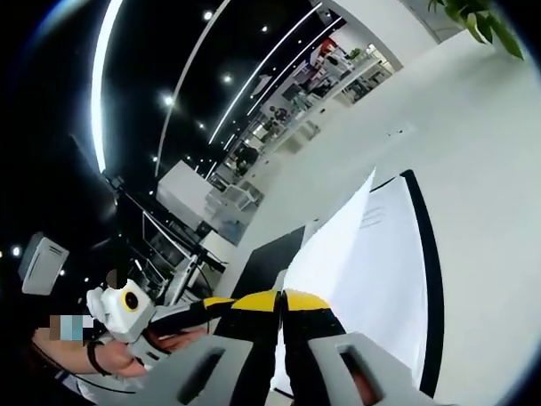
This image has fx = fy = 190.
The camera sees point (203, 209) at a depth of 170.4 in.
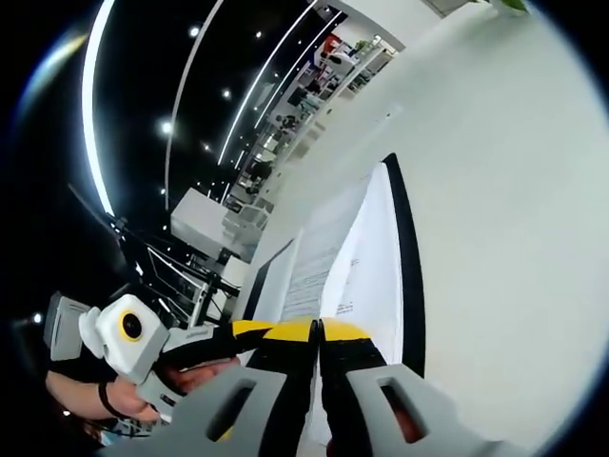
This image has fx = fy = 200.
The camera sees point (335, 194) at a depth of 14.1 in.
